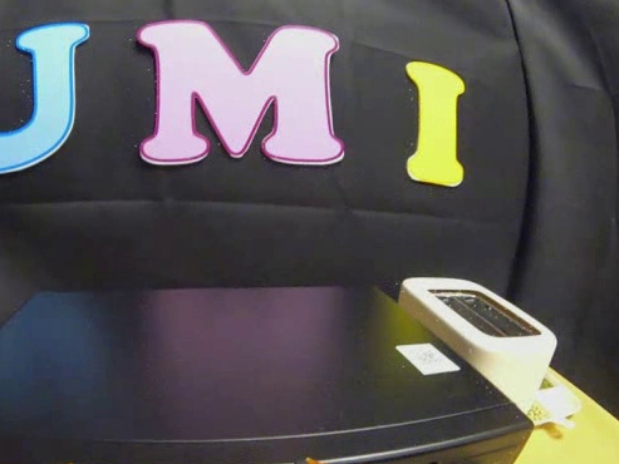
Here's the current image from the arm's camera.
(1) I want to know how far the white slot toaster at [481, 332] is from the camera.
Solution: 36.7 cm
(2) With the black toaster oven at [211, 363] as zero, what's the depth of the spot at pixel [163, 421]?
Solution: -5.9 cm
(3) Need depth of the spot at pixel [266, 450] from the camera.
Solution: 14.4 cm
